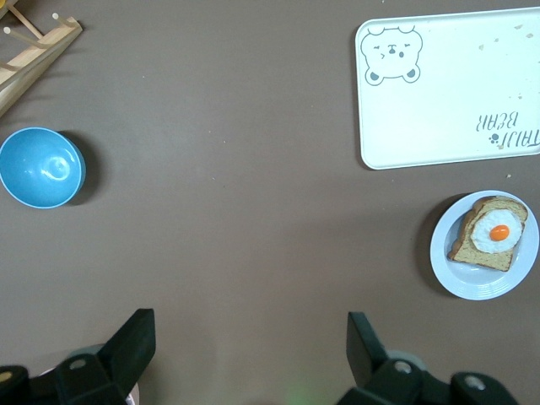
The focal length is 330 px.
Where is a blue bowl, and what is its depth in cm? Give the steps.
Position in the image: (41, 167)
Edge pixels: (43, 127), (43, 208)
Size in pixels = 208 - 127 = 81 px
Actual size: about 13.8 cm
Depth = focal length * actual size / size in pixels = 330 * 13.8 / 81 = 56.2 cm
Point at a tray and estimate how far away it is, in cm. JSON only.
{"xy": [447, 94], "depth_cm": 61.2}
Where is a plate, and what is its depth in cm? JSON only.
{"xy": [456, 279], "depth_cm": 64.4}
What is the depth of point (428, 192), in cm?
64.2
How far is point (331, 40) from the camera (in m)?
0.587
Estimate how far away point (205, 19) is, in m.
0.569
